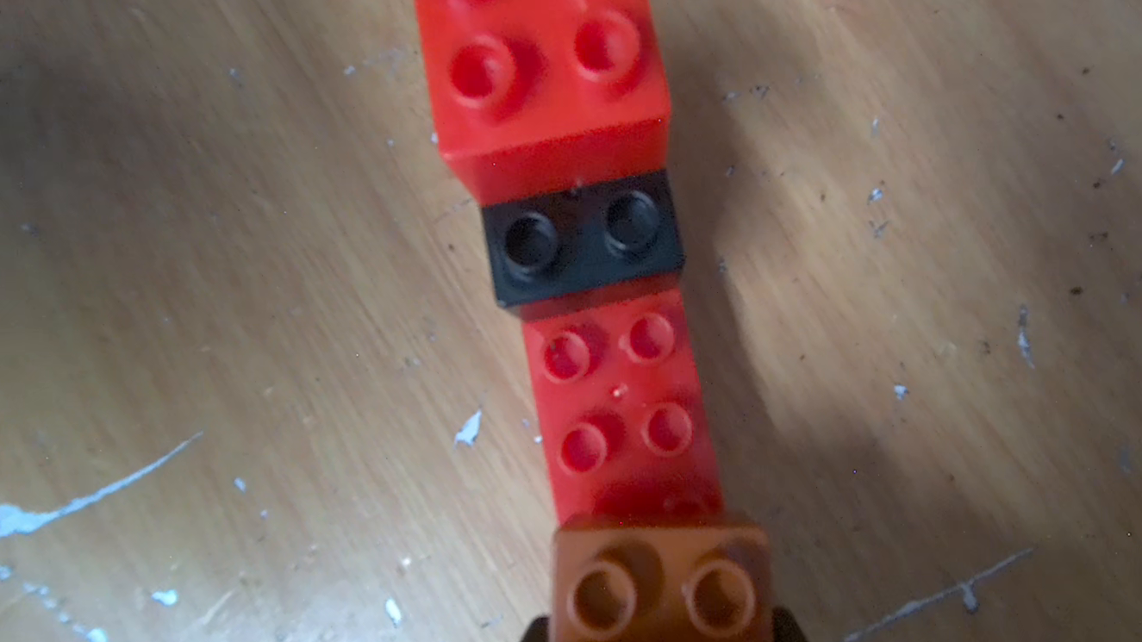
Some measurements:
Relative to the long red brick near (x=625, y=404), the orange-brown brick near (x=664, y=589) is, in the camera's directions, 0.5 cm to the right, 1.9 cm down and 2.1 cm back.
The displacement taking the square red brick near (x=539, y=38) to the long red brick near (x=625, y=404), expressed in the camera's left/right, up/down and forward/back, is 1.1 cm to the right, 4.9 cm down and 1.6 cm forward.
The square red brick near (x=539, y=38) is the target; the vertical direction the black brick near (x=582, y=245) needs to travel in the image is up.
